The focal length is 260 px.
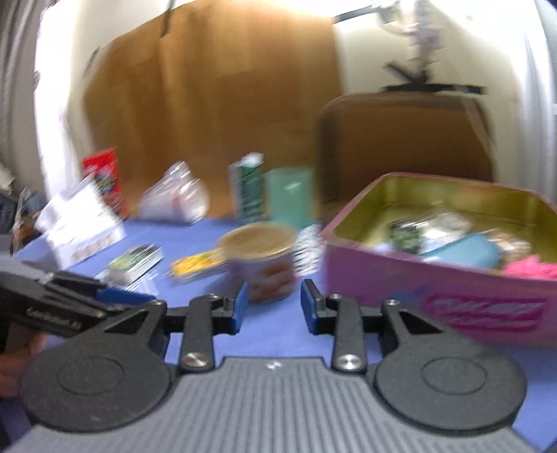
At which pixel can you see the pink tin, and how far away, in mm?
[434,289], 153 mm

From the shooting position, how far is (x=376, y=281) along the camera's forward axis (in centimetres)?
18.2

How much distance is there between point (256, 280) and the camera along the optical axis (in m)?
0.233

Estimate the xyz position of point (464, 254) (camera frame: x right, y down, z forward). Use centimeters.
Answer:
(19.6, 3.4, 20.7)

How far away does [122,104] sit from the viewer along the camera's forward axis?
0.586m

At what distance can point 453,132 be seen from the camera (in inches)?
14.76

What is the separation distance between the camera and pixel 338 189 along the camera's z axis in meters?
0.476

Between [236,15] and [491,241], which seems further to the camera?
[236,15]

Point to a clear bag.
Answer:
(173,198)

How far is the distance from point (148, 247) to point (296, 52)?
1.472ft

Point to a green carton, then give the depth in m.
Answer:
(249, 188), 0.463 m

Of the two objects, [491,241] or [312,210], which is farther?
[312,210]

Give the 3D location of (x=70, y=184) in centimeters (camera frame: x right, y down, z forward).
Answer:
(-74.3, -13.5, 73.5)

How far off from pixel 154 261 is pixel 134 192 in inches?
17.39

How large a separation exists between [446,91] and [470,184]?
19.1 cm

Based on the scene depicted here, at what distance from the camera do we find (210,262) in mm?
317

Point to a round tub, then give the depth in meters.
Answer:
(259,258), 0.228 meters

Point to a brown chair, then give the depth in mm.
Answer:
(403, 139), 411 mm

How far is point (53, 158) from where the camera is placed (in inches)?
25.28

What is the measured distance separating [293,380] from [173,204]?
50.8cm

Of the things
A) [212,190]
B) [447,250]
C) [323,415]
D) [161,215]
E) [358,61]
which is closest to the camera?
[323,415]

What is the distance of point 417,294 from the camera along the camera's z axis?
16.3cm

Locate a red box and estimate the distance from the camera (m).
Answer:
(103, 174), 0.528 m
